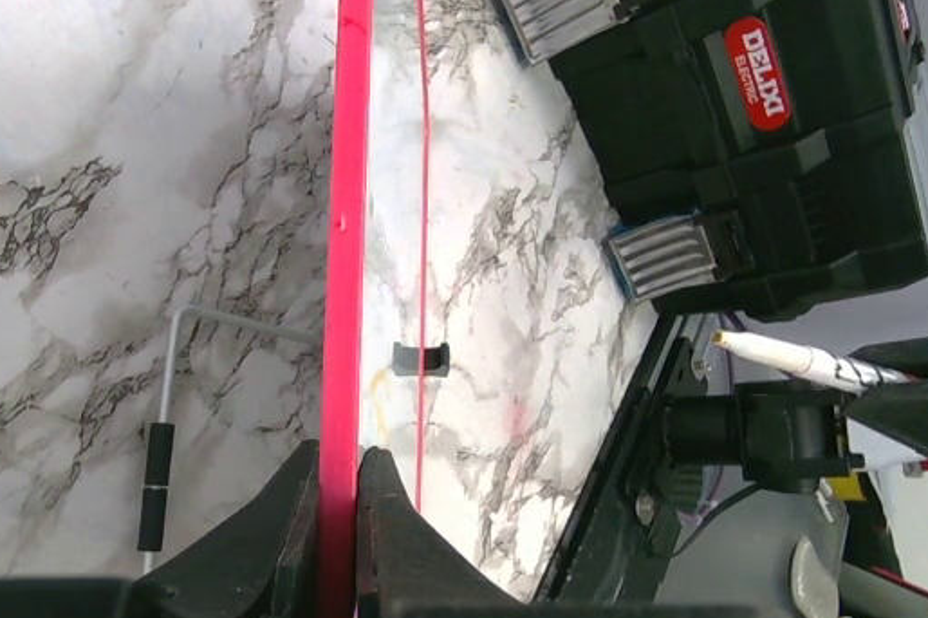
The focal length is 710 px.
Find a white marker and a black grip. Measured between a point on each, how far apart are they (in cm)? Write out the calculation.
White marker: pixel (845, 374), depth ≈ 21.7 cm
Black grip: pixel (152, 519), depth ≈ 29.7 cm
Gap across the image ≈ 24.6 cm
Depth gap = 29.7 − 21.7 = 8.0 cm
Total distance = √(gap across the image² + depth gap²) = √(24.6² + 8.0²) = 25.9 cm
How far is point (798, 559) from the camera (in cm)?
84.8
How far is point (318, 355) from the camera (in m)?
0.371
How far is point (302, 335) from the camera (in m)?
0.363
